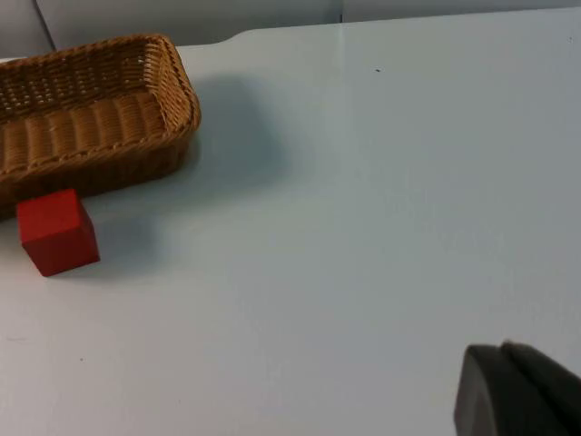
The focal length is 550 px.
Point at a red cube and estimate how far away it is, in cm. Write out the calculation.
Location: (57, 232)
Edges: (45, 196), (68, 269)
Span in pixels = sqrt((68 - 45)^2 + (269 - 196)^2) = 77 px
True span: about 6.6 cm
Distance = focal length * true span / span in pixels = 550 * 6.6 / 77 = 47.1 cm
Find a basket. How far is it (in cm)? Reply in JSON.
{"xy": [100, 117], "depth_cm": 63.3}
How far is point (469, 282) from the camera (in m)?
0.465
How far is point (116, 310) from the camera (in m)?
0.464
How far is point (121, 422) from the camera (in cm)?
40.1
